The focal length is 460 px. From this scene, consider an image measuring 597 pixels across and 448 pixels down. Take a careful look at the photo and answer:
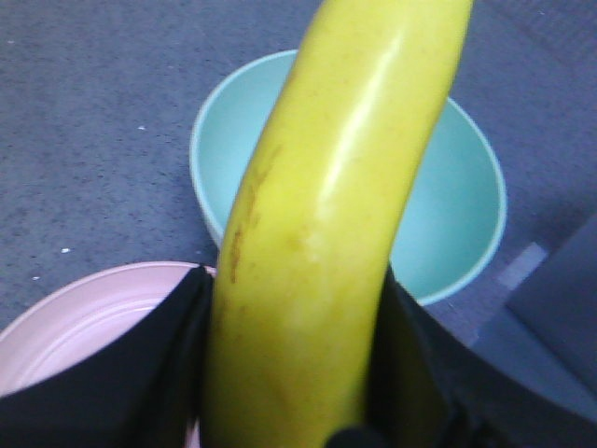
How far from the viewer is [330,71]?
0.334 ft

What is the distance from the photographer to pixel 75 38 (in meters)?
0.416

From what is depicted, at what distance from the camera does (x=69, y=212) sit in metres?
0.325

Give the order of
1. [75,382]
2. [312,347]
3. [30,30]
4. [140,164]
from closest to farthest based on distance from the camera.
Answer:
[75,382] < [312,347] < [140,164] < [30,30]

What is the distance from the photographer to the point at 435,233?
320mm

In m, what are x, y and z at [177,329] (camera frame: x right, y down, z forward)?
(-0.023, 0.024, 0.088)

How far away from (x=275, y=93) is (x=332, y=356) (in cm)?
26.6

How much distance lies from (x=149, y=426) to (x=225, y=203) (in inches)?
9.52

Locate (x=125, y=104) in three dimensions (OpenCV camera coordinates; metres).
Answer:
(-0.146, -0.083, 0.387)

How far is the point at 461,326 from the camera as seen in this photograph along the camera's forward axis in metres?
0.339

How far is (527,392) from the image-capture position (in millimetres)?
71

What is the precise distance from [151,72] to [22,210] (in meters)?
0.165

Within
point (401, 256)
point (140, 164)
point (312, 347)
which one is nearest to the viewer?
point (312, 347)

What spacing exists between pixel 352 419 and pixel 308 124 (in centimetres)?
6.5

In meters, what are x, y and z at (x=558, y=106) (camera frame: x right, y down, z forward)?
(0.282, -0.105, 0.503)

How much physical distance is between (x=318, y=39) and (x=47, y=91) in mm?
348

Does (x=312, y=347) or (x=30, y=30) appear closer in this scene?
(x=312, y=347)

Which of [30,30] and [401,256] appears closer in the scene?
[401,256]

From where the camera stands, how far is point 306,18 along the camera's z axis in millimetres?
500

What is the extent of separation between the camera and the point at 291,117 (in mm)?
102

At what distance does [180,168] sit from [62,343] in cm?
15.0

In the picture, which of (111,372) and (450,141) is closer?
(111,372)

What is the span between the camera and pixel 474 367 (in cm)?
7.9
